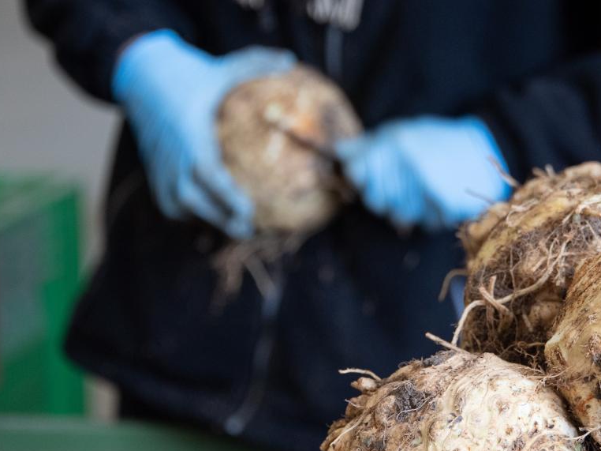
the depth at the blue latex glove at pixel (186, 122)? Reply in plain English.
The depth of the blue latex glove at pixel (186, 122) is 1295 millimetres.

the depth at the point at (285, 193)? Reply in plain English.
The depth of the point at (285, 193) is 1258 millimetres.

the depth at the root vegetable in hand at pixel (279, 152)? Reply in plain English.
The depth of the root vegetable in hand at pixel (279, 152) is 1253 millimetres.

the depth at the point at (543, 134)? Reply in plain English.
The depth of the point at (543, 134) is 1219 millimetres.

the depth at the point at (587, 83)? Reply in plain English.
The depth of the point at (587, 83) is 1240 millimetres.

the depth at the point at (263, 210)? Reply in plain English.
The depth of the point at (263, 210) is 1263 millimetres.

